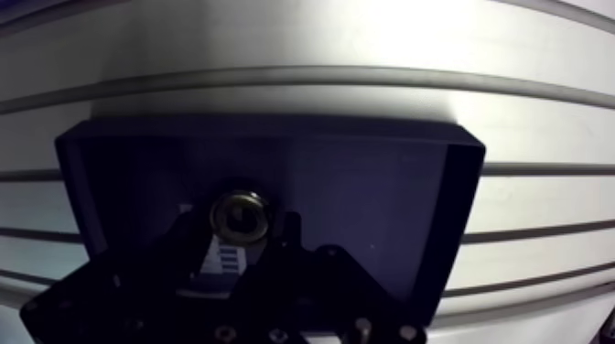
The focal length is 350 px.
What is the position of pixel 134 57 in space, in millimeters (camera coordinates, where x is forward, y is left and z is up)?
(155, 86, 63)

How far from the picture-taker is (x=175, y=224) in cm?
14.9

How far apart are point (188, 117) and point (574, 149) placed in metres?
0.234

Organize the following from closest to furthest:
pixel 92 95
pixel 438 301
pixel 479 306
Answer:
pixel 92 95
pixel 438 301
pixel 479 306

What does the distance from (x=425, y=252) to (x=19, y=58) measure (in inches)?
10.89

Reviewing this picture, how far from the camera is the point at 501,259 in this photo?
21.7cm

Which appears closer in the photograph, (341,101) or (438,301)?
(341,101)

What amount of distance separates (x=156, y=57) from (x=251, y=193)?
0.085 metres

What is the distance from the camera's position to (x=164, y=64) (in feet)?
0.519

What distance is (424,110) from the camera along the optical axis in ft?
0.559

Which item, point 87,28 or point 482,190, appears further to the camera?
point 482,190

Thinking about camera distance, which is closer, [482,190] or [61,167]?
[61,167]

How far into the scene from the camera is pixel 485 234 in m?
0.210

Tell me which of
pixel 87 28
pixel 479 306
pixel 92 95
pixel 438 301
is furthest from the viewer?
pixel 479 306

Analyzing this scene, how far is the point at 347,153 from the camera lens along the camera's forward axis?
6.91 inches

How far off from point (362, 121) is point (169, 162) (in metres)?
0.102

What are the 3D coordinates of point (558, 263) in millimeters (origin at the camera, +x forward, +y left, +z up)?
(223, -207, -67)

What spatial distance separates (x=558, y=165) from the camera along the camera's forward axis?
186mm

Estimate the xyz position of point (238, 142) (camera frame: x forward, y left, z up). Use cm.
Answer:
(17.3, 3.3, 2.0)

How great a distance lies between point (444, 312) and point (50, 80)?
311mm

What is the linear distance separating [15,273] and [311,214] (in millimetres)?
278

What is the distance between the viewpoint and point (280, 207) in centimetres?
18.6

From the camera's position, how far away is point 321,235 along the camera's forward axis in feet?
0.648
